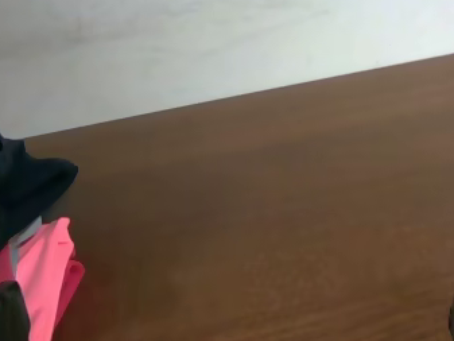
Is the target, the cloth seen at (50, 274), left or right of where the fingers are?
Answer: Going by the photo, left.
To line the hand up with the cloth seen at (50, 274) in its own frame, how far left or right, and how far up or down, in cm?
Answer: It's 14.3 cm left and 15.5 cm down in the gripper's frame.
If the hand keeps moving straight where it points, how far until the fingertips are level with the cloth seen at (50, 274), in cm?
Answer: The cloth seen at (50, 274) is 17.9 cm ahead.
